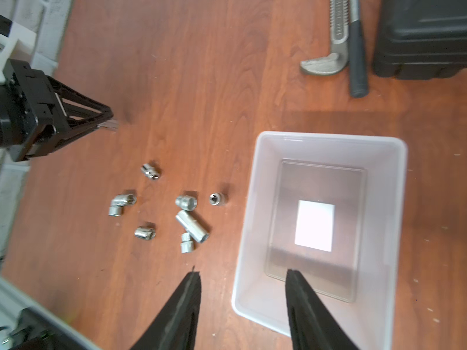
From the camera's view, the longest socket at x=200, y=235 is on which side of the black grip: right or left? Answer in JSON.
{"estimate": "left"}
If the longest socket and the black grip traded places in a tray, with the longest socket moving to where the black grip is, which way in the image would the longest socket move, left or right? Answer in JSON.
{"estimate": "right"}
